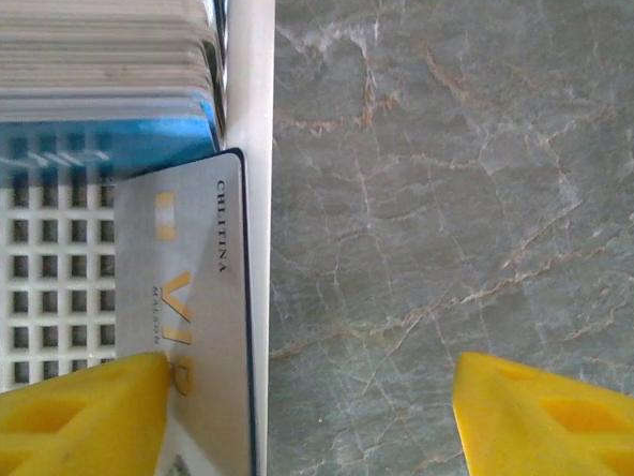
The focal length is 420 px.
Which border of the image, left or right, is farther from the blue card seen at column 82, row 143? right
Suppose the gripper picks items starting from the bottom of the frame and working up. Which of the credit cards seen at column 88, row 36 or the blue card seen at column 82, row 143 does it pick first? the blue card
